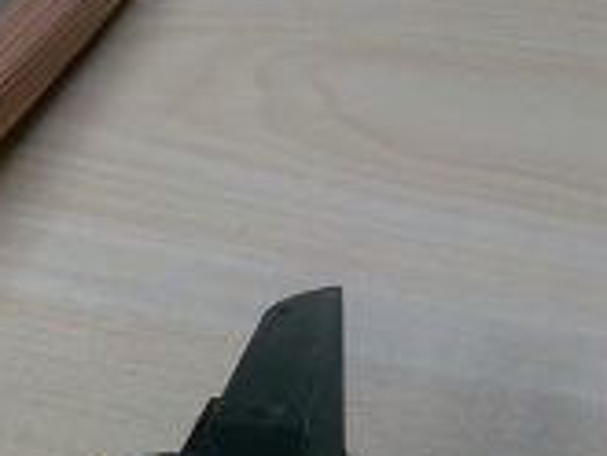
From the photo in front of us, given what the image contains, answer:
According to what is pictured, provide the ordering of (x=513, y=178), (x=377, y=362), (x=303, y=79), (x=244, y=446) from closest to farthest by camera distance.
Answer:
1. (x=244, y=446)
2. (x=377, y=362)
3. (x=513, y=178)
4. (x=303, y=79)

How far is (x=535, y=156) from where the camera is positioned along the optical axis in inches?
6.47

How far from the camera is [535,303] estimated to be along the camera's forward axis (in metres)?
0.143

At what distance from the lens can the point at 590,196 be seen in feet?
0.512

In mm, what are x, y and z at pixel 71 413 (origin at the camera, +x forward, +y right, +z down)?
(146, -41, 33)

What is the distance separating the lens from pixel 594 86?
6.83 inches

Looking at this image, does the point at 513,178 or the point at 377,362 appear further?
the point at 513,178

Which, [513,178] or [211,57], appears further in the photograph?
[211,57]

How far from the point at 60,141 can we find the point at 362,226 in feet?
0.238

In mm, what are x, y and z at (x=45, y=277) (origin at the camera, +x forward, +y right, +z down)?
(166, -50, 10)

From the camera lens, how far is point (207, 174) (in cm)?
17.5

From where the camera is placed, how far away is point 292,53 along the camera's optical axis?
0.637 ft

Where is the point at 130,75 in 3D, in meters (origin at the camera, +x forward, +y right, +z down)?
(0.198, -0.039, -0.035)

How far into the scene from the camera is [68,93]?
0.646ft

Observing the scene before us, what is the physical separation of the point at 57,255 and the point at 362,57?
8.1 cm

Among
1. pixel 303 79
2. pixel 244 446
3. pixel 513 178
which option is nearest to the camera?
pixel 244 446

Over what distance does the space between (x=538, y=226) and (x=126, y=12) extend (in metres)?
0.119

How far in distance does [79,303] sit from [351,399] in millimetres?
58

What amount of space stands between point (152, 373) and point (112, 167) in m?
0.053

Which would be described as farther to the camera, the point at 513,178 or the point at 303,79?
the point at 303,79

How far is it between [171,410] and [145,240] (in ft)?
0.127

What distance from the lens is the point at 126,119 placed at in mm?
189

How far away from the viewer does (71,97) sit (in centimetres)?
19.6
